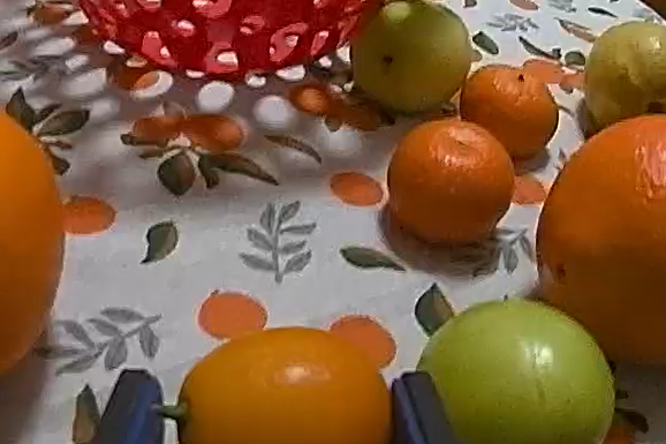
Estimate depth: the large green apple at x=519, y=376. Measure in inches. Round it.
Answer: The estimated depth of the large green apple at x=519, y=376 from the camera is 6 inches.
How far back from the lens is the small orange at x=448, y=173? Measure in inches. Round it.
Answer: The distance from the camera to the small orange at x=448, y=173 comes out to 9 inches.
The small orange at x=448, y=173 less wide than 2.8 inches?
Answer: Yes.
